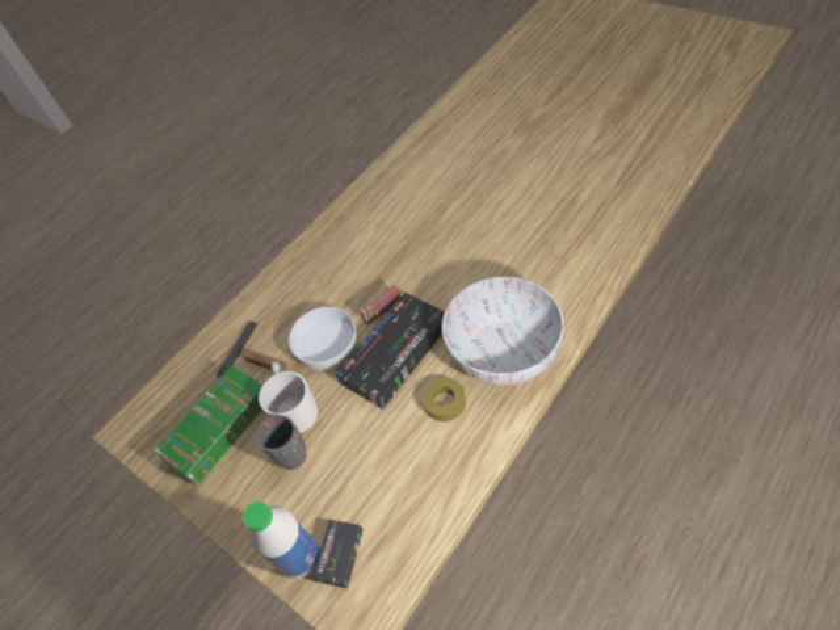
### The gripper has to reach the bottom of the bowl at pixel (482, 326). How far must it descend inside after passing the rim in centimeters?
Around 6.7 cm.

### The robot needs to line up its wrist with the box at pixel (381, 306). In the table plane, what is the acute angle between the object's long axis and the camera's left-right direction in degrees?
Around 38 deg.

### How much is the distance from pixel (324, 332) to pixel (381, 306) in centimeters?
Around 10.2 cm.

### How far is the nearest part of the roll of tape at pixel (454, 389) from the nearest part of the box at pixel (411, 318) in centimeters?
Around 4.0 cm.

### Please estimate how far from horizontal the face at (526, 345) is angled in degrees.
Around 0 deg.

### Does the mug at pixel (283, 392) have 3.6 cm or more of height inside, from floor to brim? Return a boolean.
True

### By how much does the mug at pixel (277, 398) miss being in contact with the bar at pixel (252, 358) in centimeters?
Around 1.0 cm.

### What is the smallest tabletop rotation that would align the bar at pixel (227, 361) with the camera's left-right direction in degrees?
Around 69 deg.

